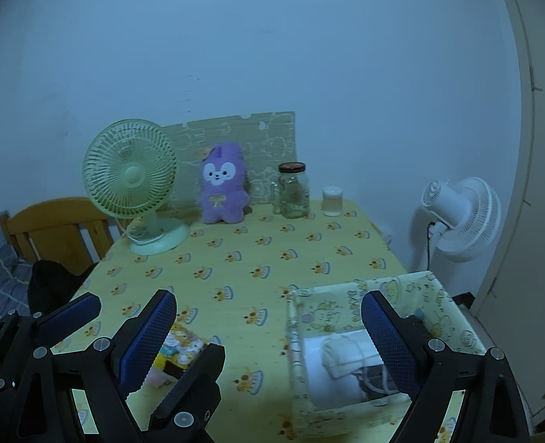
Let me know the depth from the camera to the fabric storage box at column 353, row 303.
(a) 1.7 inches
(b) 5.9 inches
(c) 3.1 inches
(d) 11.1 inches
d
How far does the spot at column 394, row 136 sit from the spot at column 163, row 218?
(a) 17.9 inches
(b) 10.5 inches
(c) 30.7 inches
c
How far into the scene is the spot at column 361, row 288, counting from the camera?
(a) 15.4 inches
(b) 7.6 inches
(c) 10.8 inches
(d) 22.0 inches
c
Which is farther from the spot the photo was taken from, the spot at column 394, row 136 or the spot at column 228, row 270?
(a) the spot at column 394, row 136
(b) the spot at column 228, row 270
a
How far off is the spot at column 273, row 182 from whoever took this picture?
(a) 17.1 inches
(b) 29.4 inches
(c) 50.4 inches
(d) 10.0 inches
b
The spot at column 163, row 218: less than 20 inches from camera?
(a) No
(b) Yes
a
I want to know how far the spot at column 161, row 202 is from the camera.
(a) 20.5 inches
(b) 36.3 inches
a
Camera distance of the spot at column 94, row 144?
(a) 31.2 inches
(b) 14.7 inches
b
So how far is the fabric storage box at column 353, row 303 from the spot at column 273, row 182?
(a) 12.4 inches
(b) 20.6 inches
b
